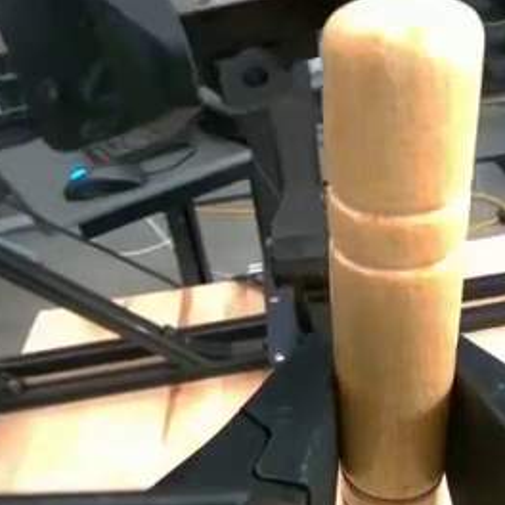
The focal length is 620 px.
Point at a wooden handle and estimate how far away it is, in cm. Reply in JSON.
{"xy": [402, 50], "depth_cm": 5.8}
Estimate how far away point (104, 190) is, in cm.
97.4
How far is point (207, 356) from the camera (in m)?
0.664
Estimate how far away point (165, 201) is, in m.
1.009
